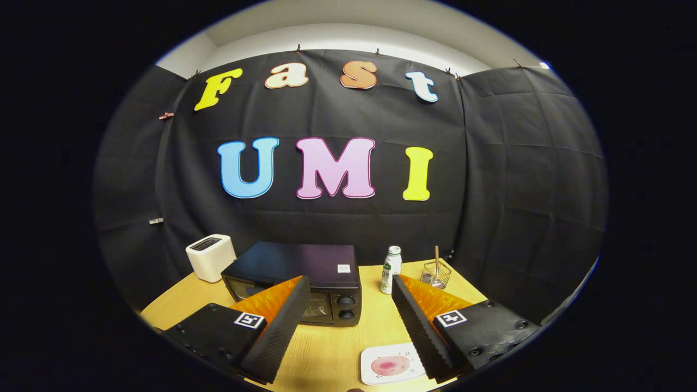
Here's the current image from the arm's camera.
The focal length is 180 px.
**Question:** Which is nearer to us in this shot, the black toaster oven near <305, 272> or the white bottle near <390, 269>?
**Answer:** The black toaster oven, I think.

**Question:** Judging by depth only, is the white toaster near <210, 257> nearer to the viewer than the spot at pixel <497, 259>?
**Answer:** Yes.

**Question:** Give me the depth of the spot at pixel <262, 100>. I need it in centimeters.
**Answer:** Depth: 68.1 centimeters.

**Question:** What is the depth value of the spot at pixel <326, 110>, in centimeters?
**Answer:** It's roughly 74.8 centimeters from the lens.

